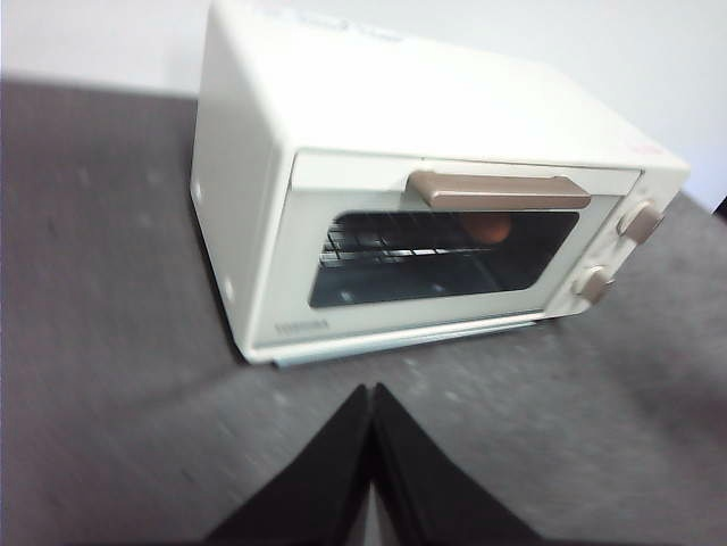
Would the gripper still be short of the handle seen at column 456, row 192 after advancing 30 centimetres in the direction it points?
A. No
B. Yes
A
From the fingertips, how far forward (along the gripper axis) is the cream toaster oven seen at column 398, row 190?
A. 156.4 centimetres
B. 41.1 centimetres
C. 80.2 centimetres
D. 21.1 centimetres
D
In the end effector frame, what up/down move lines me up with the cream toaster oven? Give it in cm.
up: 0.8 centimetres
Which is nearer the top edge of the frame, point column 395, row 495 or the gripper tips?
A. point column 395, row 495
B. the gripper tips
B
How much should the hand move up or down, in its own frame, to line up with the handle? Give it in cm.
up: 1.0 centimetres
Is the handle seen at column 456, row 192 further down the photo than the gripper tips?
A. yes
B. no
B
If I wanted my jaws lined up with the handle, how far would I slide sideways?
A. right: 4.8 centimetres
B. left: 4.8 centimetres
A
